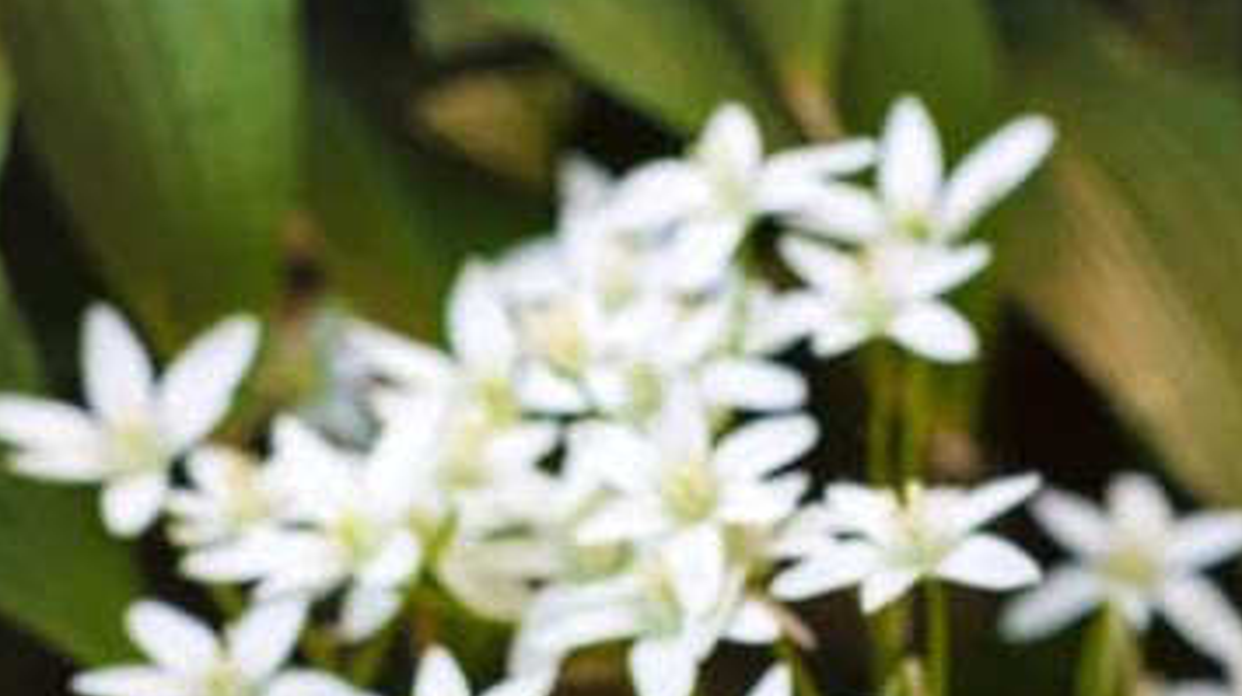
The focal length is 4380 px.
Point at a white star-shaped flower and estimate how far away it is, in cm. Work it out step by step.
Location: (124, 414)
Opposite edges: (12, 470), (257, 348)
Apparent span = sqrt((257 - 12)^2 + (470 - 348)^2) = 274 px
Physical span ≈ 3.3 cm
Distance = focal length * physical span / apparent span = 4380 * 3.3 / 274 = 52.8 cm
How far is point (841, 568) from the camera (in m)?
0.479
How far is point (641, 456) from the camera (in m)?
0.492
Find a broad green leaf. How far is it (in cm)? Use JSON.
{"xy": [1222, 323], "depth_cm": 68.4}
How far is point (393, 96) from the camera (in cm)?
66.9
